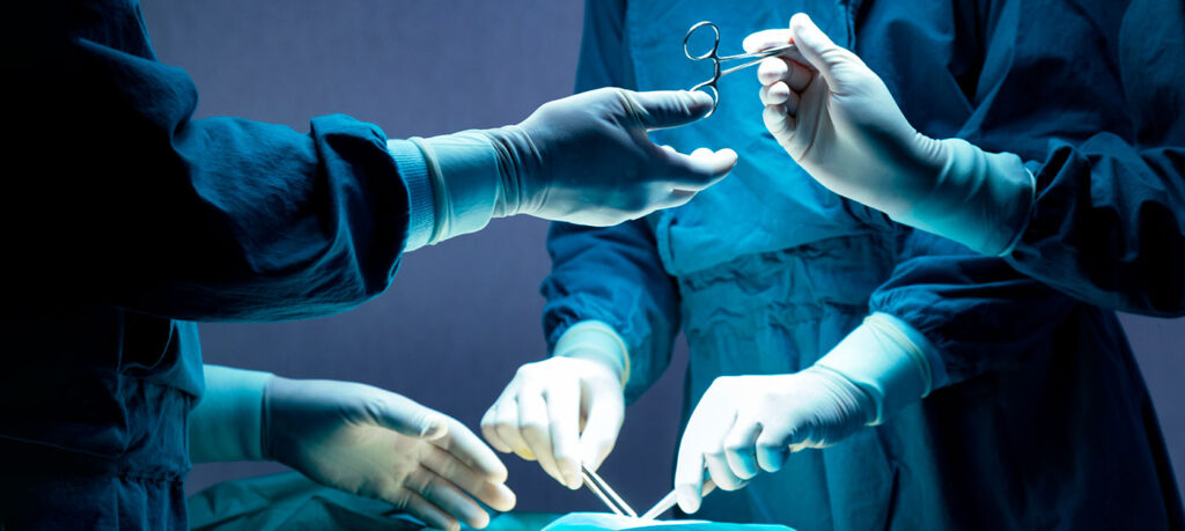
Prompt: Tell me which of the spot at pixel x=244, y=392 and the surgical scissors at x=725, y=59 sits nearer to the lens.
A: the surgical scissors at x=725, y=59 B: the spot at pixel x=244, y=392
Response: A

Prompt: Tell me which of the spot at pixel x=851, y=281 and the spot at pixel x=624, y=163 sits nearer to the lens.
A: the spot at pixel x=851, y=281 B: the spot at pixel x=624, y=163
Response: B

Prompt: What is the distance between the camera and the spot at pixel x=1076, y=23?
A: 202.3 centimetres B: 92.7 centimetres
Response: B

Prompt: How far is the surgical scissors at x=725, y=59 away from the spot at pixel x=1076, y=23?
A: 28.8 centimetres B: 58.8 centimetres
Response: A

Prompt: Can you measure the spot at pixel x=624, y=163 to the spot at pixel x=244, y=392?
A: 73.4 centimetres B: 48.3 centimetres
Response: B

